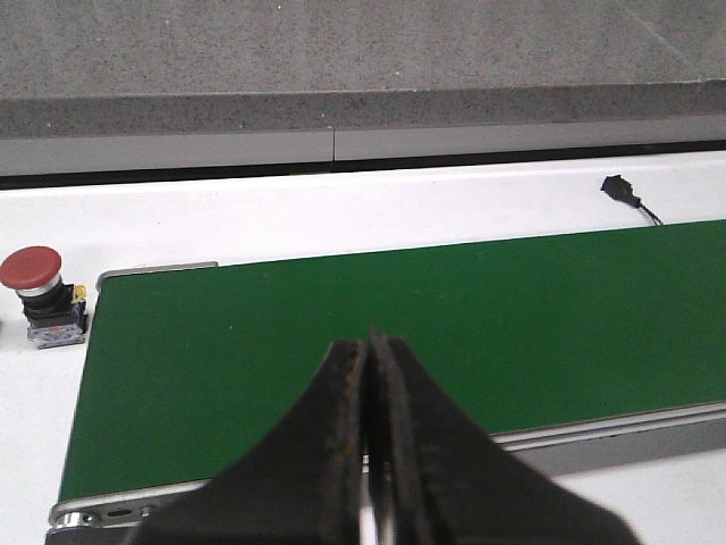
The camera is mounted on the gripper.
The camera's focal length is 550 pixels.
point (205, 263) vs point (411, 380), which is further away
Answer in a sentence.

Given point (205, 263) and point (411, 380), the farther one from the lens is point (205, 263).

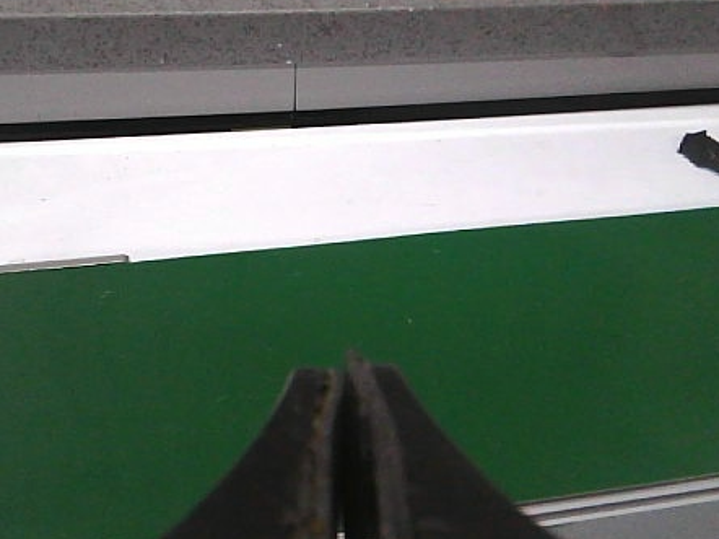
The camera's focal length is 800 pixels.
point (196, 419) vs point (267, 181), which is further away
Answer in a sentence.

Given point (196, 419) and point (267, 181), the farther one from the lens is point (267, 181).

